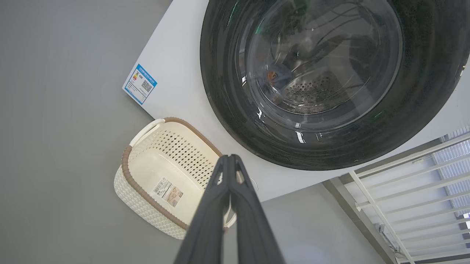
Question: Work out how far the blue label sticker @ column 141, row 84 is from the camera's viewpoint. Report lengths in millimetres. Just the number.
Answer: 485

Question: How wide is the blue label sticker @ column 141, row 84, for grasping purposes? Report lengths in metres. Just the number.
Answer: 0.068

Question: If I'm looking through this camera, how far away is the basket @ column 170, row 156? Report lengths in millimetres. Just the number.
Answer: 530

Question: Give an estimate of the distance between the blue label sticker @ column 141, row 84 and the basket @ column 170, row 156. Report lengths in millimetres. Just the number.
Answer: 217

